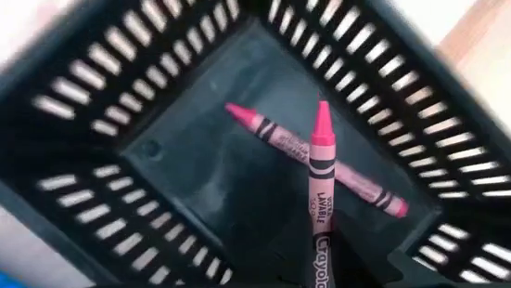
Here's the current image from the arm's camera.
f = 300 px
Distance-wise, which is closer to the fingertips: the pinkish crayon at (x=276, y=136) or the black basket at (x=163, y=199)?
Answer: the pinkish crayon
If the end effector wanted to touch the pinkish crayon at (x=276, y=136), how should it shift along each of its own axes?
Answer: left by 1.8 cm, up by 2.4 cm, forward by 3.0 cm
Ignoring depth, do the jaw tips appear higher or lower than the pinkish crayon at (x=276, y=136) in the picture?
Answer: lower
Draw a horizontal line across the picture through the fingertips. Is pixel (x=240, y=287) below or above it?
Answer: below
